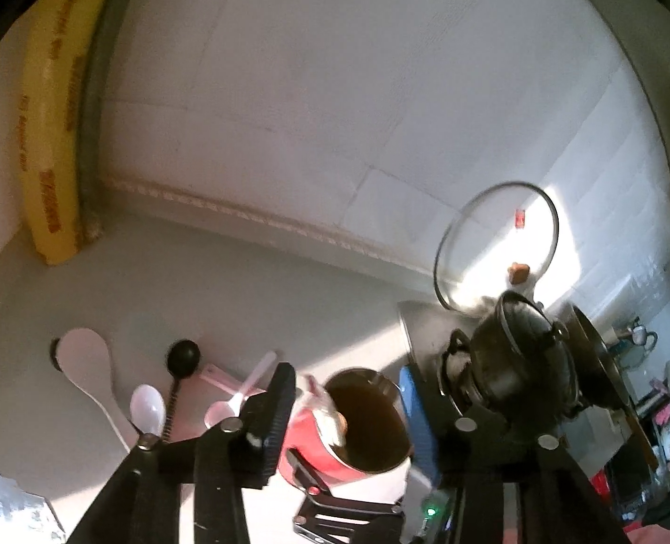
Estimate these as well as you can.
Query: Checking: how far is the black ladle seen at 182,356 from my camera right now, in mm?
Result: about 271 mm
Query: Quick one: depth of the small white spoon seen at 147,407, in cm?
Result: about 21.7 cm
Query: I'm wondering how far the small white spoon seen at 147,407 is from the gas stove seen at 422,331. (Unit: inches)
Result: about 17.3 in
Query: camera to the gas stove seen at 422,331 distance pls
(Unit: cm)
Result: about 49.1 cm
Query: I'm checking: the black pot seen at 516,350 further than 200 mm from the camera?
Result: yes
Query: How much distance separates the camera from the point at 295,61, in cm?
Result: about 27.9 cm
